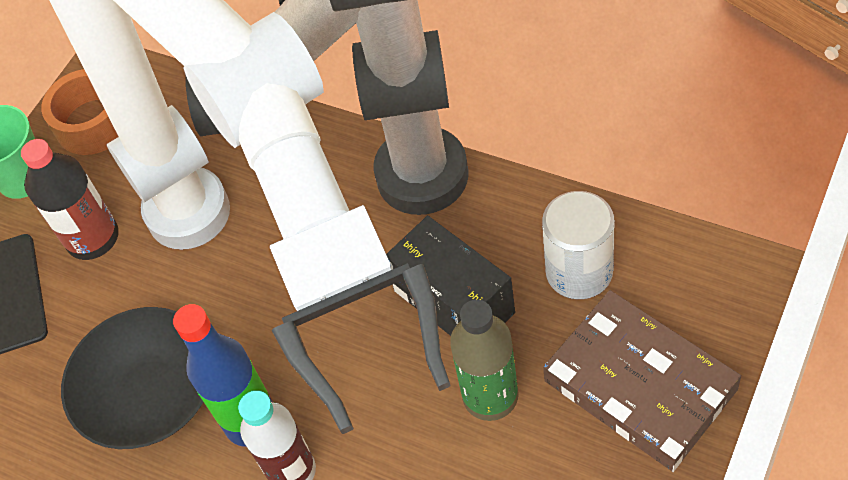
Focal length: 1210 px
Input: Please tell me the depth of the bottle @ (217, 369) as seen from the camera.
Output: 1.15 metres
Input: Can you tell how far the bowl @ (130, 381) is from the camera?
Output: 1.33 metres
Input: how far away is the bottle @ (217, 369) from the spot at (378, 166)
Output: 0.36 metres
Input: which is nearer, the spot at (787, 96) or the spot at (129, 335)
Output: the spot at (129, 335)
Input: If I'm looking through this camera, how far away is the spot at (28, 86)?
Output: 2.71 metres
Input: Quick one: the spot at (378, 166) nearer the lens than the spot at (19, 76)? Yes or no?
Output: yes
